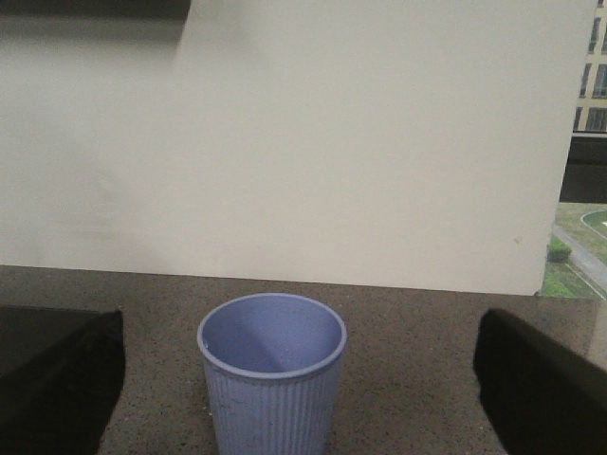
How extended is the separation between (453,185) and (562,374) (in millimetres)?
453

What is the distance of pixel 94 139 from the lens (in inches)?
20.57

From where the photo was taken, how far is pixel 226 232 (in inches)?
21.71

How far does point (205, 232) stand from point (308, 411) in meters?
0.346

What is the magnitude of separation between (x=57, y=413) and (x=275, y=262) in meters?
0.490

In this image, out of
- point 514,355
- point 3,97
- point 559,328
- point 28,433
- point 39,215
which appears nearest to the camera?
point 28,433

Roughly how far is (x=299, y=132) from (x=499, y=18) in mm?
224

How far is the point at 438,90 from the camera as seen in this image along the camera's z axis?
47.7cm

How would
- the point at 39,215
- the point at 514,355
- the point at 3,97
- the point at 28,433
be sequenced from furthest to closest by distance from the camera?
the point at 39,215 > the point at 3,97 > the point at 514,355 > the point at 28,433

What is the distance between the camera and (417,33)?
0.462 metres

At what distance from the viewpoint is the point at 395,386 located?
38.2 cm

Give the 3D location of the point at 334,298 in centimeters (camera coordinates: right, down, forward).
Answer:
(3.0, 9.0, 51.8)

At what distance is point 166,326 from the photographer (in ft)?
1.500

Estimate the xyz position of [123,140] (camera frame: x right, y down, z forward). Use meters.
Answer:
(-0.205, -0.086, 0.522)

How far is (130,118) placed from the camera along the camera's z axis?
51.4cm

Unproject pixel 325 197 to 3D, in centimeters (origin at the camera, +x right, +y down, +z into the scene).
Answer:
(2.1, -2.3, 53.1)

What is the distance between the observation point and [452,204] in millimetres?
516

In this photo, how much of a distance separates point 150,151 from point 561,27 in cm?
43.8

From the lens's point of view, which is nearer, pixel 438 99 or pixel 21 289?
pixel 438 99

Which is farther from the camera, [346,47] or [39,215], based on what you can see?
[39,215]

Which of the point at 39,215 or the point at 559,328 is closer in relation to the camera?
the point at 559,328

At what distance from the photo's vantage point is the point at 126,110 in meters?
0.511

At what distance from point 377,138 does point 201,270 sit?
0.865 ft
